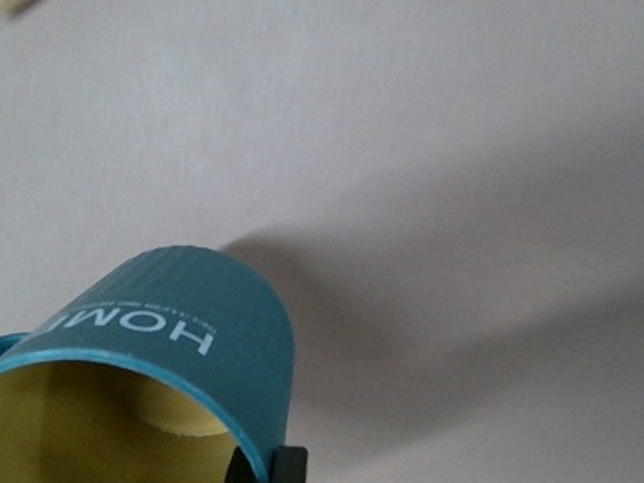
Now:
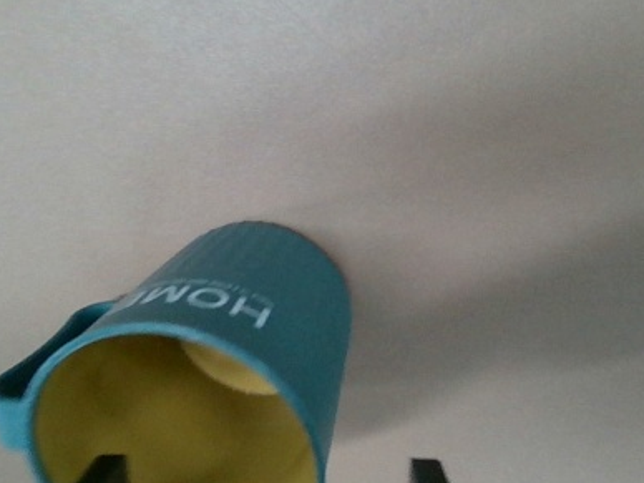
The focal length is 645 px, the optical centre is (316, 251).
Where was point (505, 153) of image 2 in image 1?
[412, 404]
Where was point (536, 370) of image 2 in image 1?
out of view
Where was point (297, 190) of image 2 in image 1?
hidden
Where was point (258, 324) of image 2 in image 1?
moved
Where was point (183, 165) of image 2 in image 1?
hidden
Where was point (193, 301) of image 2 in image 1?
moved
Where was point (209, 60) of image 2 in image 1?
hidden
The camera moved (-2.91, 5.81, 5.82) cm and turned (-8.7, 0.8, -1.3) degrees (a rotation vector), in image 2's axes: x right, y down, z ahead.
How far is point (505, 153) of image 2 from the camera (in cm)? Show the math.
Match in image 1: (412, 404)
Lens distortion: small
Corrected for the turn = (412, 404) rotated by (8.7, -0.8, 1.3) degrees = (398, 305)
Disparity in y = 305 - 153 = 152 px
Pixels from centre = 305 - 251 = 54 px
Depth = (focal length * move down - pixels from centre * move ahead) / disparity = (645 * 5.81 - 54 * 5.82) / 152 = (3747.45 - 314.28) / 152 = 3433.17 / 152 = 22.6 cm
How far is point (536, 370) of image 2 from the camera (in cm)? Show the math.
Match in image 1: out of view, so can't triangulate
Depth ≈ 24.8 cm
